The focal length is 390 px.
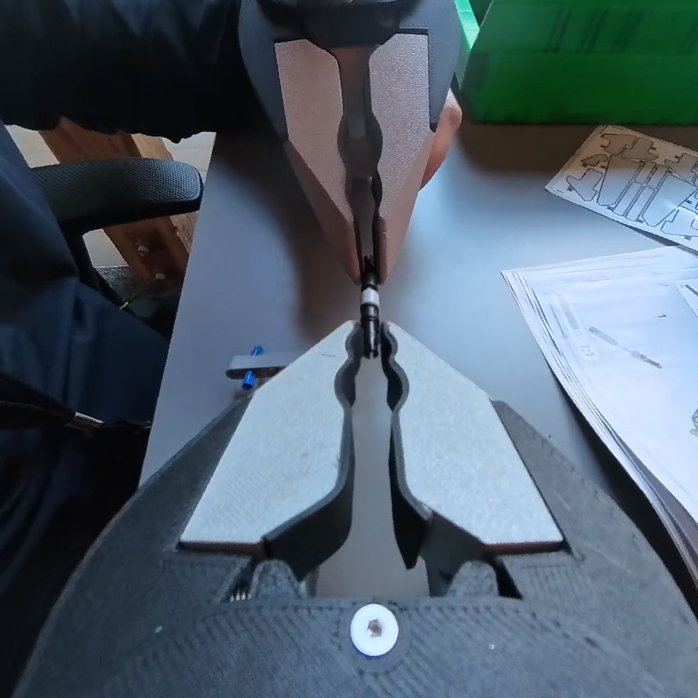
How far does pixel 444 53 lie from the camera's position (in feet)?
0.536

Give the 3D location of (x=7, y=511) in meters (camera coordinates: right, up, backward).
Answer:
(-0.164, -0.080, -0.197)

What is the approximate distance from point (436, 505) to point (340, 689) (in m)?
0.032

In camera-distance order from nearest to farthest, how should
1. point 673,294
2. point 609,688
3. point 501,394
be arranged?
point 609,688 → point 501,394 → point 673,294

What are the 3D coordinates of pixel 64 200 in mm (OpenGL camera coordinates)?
(-263, 137, -388)

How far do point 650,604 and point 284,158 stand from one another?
0.315m

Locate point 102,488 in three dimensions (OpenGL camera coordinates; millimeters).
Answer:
(-143, -83, -236)

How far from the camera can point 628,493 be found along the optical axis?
0.157 metres

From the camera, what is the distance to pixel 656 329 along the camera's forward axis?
20.2 cm

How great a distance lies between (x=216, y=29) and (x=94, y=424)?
0.262 metres

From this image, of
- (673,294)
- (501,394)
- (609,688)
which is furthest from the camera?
(673,294)

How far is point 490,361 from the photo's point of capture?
0.196 meters

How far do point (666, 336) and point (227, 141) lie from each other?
1.060 ft

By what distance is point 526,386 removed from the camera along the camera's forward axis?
18.8cm

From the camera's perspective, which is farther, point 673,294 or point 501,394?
point 673,294

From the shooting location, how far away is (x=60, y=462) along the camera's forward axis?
0.715 feet

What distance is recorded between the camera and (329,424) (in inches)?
3.46

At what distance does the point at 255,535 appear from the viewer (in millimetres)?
65

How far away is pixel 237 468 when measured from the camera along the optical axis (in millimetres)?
77

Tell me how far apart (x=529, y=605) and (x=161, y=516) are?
0.061m

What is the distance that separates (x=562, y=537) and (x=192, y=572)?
60 millimetres

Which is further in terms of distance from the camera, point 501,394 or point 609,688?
point 501,394
